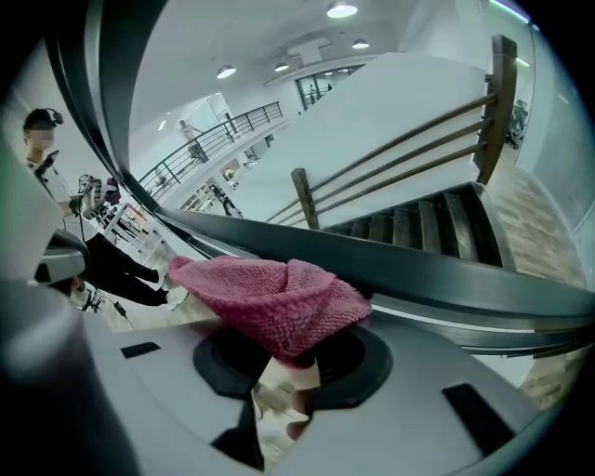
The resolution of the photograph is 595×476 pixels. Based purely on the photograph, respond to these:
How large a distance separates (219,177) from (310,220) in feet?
13.806

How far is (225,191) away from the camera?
202.78 inches

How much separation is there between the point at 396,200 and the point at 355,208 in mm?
554

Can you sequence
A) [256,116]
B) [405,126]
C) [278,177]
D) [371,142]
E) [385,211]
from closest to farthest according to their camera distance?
[405,126] → [371,142] → [385,211] → [278,177] → [256,116]

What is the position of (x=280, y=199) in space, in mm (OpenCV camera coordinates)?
(-236, -675, 2529)

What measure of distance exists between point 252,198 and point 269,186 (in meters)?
0.725

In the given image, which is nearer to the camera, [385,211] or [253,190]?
[385,211]

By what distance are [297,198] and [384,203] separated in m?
1.295

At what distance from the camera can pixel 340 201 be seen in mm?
1893

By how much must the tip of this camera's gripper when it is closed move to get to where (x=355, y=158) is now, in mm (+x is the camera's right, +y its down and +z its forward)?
(678, -892, 1235)

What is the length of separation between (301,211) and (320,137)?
1292mm

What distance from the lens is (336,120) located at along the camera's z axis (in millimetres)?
1134

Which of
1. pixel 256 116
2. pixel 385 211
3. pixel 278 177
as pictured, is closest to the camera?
pixel 385 211

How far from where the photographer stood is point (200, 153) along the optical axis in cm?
403.9

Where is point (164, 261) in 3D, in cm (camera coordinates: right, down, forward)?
(-163.6, 32.1, 141.5)

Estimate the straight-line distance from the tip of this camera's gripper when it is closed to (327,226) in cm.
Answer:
241.5

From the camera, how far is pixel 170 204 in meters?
3.448

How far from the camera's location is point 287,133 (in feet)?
4.866

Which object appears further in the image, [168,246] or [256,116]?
[256,116]

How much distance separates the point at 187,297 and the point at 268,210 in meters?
2.344

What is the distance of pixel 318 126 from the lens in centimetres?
126.8

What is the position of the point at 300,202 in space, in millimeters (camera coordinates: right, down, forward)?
(117, -534, 2174)

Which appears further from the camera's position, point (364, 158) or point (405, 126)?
point (364, 158)

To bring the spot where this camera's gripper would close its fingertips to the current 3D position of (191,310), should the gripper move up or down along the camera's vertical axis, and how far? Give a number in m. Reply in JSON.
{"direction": "down", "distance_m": 0.504}

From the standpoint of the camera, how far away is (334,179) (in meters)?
1.686

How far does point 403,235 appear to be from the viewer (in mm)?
1181

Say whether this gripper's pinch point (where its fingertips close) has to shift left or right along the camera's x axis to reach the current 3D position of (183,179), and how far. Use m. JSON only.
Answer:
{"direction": "left", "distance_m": 3.480}
